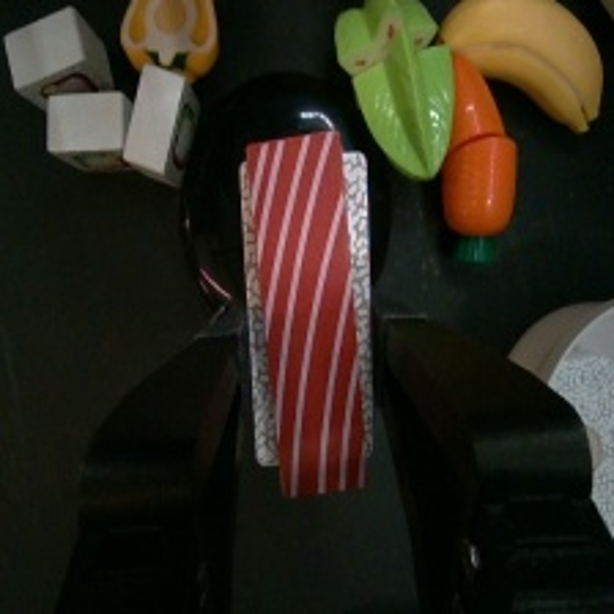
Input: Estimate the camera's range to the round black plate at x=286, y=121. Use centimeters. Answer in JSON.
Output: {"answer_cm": 23.0}
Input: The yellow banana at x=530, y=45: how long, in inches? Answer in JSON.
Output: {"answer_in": 3.2}
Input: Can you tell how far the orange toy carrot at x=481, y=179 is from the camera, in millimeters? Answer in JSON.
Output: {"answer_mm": 209}
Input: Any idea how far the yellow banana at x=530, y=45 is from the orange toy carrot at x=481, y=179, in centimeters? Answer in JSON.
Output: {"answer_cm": 6.2}
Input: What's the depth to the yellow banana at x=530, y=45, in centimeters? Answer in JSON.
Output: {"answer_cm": 21.9}
